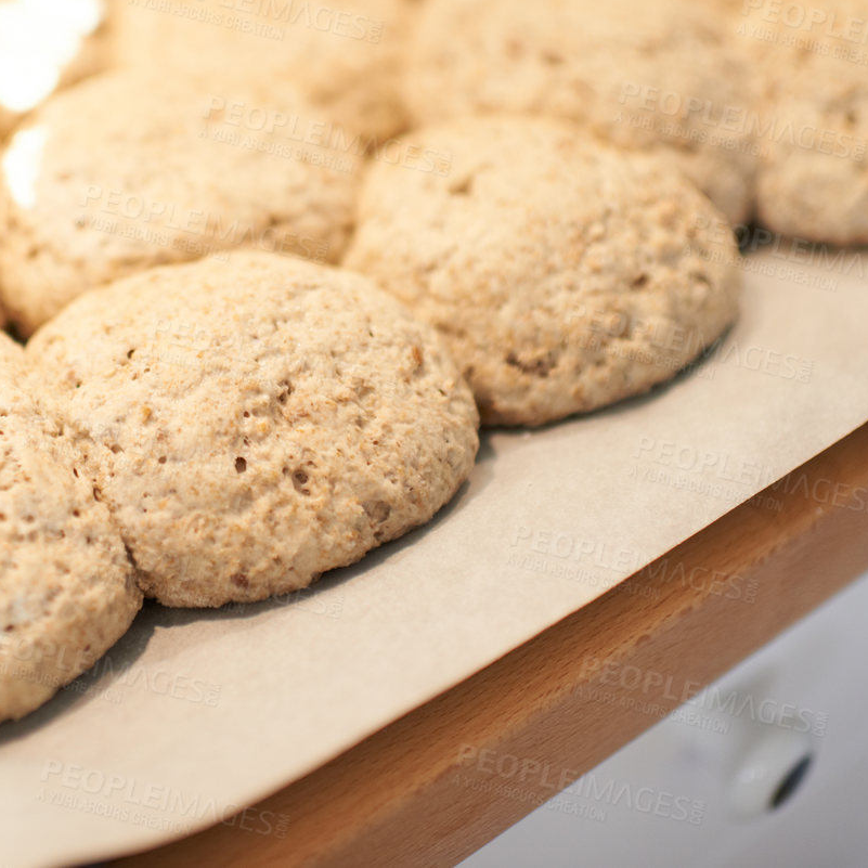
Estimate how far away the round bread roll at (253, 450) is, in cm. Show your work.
Opposite edges: (98, 493), (434, 332)
Actual size ≈ 7.8 cm
Apparent size = √((434 − 98)² + (493 − 332)²) = 373 px
Focal length ≈ 2320 px
Depth = focal length × actual size ÷ apparent size = 2320 × 7.8 ÷ 373 = 48.5 cm
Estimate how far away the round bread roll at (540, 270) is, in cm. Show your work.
Opposite edges: (342, 263), (740, 263)
Actual size ≈ 8.9 cm
Apparent size = 740 − 342 = 398 px
Depth = focal length × actual size ÷ apparent size = 2320 × 8.9 ÷ 398 = 51.9 cm
